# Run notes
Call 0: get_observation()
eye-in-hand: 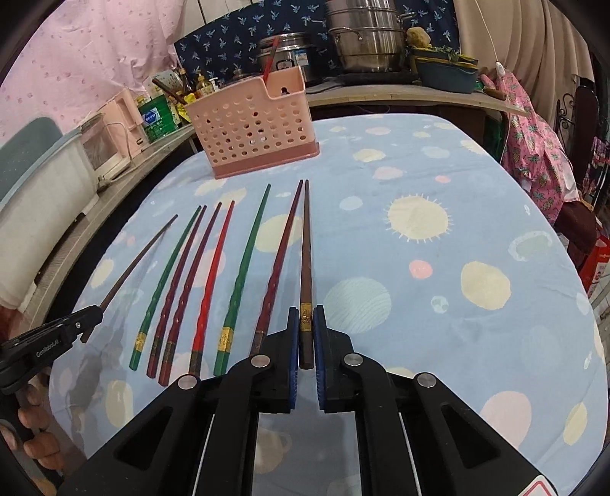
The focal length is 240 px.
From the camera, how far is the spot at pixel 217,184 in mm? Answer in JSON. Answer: {"result_mm": 358}
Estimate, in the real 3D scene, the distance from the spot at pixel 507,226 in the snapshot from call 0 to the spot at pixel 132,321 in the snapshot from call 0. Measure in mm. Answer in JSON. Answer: {"result_mm": 402}
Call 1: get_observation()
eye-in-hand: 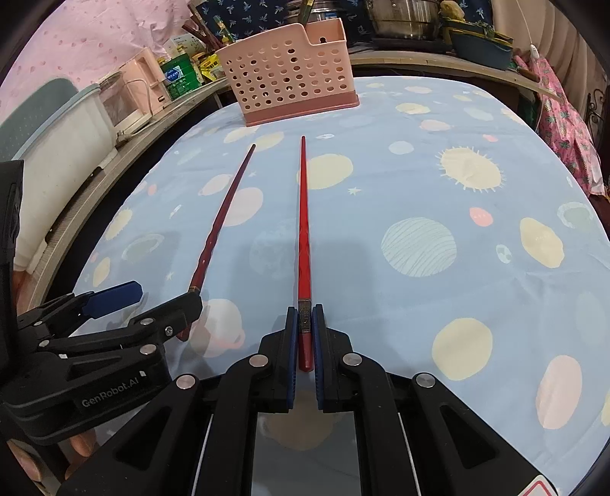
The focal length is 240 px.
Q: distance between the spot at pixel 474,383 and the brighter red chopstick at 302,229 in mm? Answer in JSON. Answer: {"result_mm": 143}
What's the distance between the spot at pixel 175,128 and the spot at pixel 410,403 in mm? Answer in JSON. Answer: {"result_mm": 605}
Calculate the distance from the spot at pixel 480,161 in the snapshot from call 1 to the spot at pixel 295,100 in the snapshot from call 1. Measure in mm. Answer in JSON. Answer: {"result_mm": 259}
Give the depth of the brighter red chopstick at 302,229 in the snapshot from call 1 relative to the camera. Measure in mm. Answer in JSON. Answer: {"result_mm": 164}
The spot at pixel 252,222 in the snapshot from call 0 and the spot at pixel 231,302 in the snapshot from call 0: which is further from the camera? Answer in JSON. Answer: {"result": "spot at pixel 252,222 in the snapshot from call 0"}
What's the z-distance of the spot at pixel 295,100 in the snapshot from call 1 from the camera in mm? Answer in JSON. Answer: {"result_mm": 290}
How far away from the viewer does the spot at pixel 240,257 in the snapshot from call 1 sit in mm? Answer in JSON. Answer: {"result_mm": 167}
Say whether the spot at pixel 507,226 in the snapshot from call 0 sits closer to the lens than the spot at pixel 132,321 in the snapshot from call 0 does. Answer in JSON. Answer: {"result": true}
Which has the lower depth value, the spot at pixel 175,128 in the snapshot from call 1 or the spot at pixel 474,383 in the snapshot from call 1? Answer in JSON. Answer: {"result": "spot at pixel 474,383 in the snapshot from call 1"}
